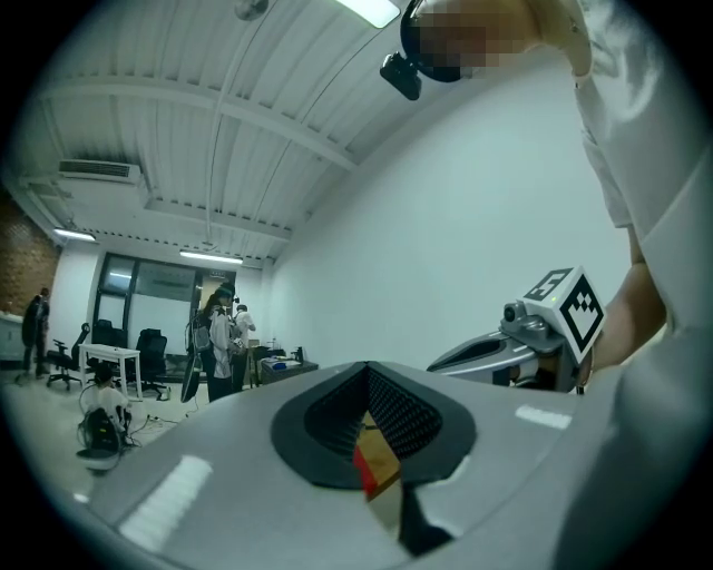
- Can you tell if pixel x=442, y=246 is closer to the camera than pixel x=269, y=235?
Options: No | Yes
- Yes
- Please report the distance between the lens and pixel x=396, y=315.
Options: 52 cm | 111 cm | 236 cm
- 111 cm
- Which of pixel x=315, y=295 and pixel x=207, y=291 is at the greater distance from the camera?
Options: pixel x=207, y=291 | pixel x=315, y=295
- pixel x=207, y=291
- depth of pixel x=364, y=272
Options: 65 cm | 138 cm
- 138 cm
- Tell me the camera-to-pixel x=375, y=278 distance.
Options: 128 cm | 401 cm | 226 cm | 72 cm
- 128 cm
